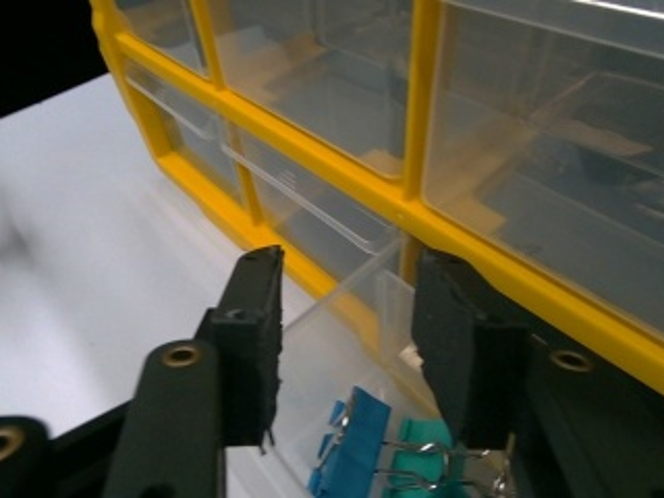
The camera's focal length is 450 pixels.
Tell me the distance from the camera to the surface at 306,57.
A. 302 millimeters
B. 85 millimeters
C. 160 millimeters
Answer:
C
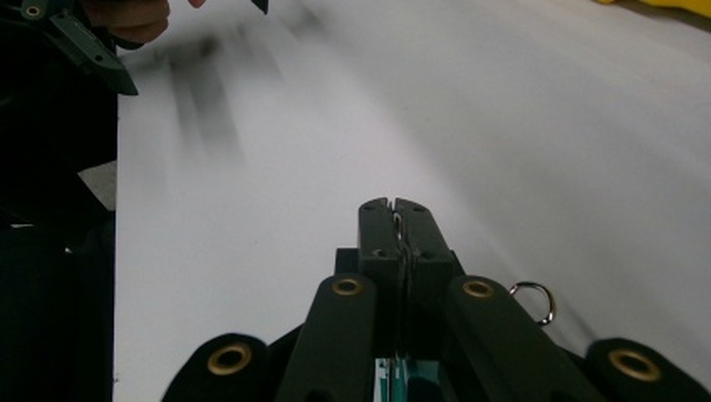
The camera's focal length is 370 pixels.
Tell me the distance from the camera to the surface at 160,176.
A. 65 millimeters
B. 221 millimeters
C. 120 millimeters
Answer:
B
